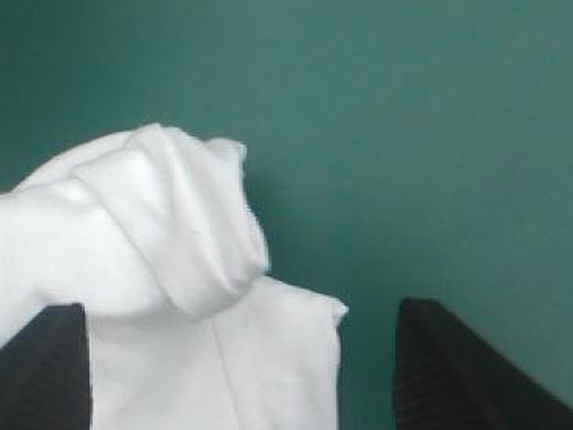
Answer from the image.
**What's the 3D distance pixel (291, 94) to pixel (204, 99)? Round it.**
3 cm

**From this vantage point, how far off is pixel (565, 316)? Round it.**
24 cm

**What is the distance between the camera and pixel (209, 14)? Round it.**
25 cm

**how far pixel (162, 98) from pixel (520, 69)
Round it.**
11 cm

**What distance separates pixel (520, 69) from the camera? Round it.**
24 cm

